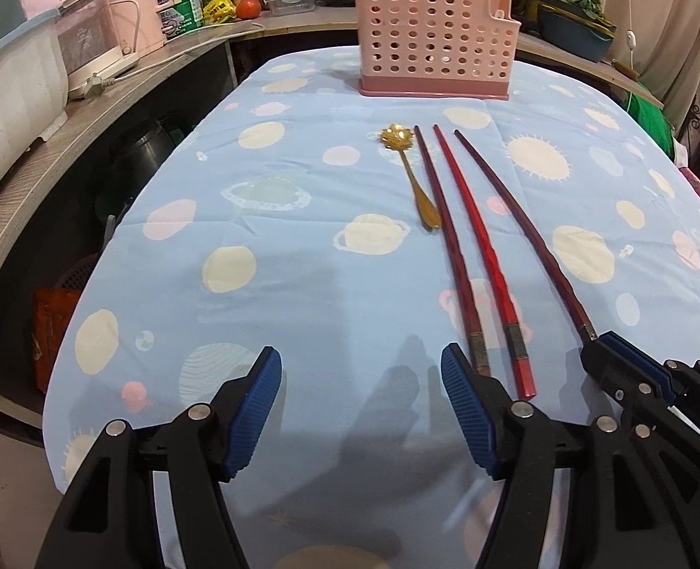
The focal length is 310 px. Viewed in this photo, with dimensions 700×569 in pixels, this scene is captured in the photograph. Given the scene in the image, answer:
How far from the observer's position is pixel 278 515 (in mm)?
104

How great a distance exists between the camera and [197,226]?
0.200 metres

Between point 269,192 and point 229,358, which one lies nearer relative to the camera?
point 229,358

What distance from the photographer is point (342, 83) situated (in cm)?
32.8

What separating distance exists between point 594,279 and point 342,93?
31.4 cm

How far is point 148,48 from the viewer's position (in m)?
0.416

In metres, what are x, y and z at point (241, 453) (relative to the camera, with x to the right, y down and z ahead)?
(-0.030, 0.047, 0.073)

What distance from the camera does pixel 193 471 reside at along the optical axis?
54 mm

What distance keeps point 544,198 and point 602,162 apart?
0.129 meters

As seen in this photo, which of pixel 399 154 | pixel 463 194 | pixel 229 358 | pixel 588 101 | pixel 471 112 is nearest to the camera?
pixel 229 358

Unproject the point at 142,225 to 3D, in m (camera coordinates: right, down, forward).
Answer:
(-0.168, -0.045, 0.207)

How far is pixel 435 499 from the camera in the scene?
0.105 m

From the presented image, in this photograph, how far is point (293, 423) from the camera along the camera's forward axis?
0.421 feet

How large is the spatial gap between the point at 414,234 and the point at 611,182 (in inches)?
8.71

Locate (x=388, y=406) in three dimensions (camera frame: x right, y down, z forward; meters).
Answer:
(0.017, 0.055, 0.131)

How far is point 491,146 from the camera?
234mm

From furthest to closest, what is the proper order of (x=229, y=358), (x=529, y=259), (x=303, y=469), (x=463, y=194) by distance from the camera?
(x=463, y=194), (x=529, y=259), (x=229, y=358), (x=303, y=469)

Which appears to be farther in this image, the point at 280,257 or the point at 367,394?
the point at 280,257

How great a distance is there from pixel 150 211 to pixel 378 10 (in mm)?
292

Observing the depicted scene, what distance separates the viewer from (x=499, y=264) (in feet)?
0.549

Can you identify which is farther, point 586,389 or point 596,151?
point 596,151

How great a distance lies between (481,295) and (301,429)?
114 millimetres

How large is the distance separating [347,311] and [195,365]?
8.6 centimetres
